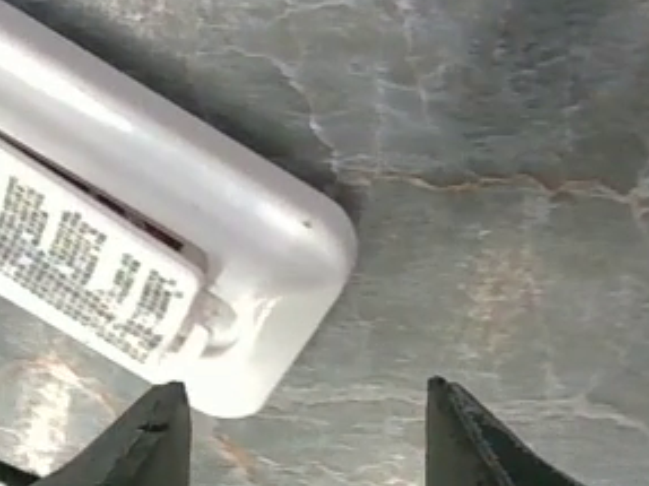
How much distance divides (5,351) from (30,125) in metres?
0.068

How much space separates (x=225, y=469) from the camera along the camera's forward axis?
0.213 m

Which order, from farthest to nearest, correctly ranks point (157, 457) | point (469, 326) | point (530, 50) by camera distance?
1. point (469, 326)
2. point (530, 50)
3. point (157, 457)

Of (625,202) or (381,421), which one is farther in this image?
(381,421)

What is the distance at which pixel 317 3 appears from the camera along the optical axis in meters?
0.165

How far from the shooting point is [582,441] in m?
0.193

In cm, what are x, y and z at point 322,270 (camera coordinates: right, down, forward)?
(0.0, 0.5, 16.7)

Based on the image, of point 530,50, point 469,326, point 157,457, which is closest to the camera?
point 157,457

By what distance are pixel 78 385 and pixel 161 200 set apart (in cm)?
6.7

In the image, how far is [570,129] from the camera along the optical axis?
0.547 feet

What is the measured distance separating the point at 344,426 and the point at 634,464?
2.31 inches

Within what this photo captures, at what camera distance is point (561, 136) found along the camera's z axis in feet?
0.550

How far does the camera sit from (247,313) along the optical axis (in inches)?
6.62

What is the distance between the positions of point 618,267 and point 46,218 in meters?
0.100

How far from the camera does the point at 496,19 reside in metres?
0.161

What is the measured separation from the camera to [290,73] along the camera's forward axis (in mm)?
172

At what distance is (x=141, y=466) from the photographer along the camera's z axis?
0.106 m

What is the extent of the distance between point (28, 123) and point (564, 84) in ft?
0.292

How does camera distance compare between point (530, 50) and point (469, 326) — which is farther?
point (469, 326)

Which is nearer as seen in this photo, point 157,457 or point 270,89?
point 157,457

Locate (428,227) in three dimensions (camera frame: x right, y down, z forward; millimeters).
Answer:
(19, -3, 179)

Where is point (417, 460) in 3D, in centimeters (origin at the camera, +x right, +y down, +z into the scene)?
(1.9, 4.5, 20.3)

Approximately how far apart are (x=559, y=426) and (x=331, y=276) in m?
0.060
